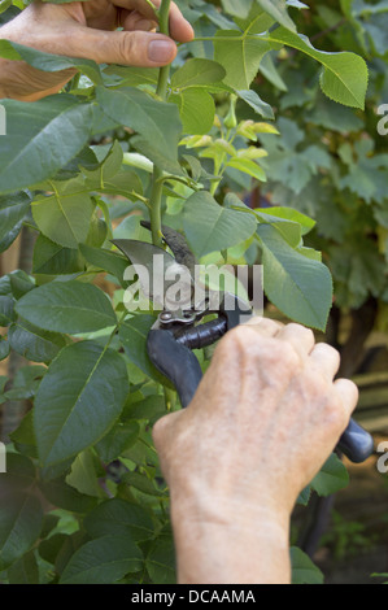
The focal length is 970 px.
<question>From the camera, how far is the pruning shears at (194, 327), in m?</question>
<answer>I'd say 0.558 meters.</answer>
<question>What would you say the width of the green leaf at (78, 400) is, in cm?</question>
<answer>Around 4.5 centimeters, I'd say.</answer>
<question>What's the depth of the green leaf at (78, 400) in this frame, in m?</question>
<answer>Approximately 0.533 meters.</answer>
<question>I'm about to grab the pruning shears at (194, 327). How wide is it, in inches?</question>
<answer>I'd estimate 2.4 inches.</answer>
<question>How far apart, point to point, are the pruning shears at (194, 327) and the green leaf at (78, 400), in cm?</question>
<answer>About 7.8 centimeters apart.</answer>
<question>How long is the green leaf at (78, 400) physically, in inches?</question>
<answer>2.8 inches or so.</answer>
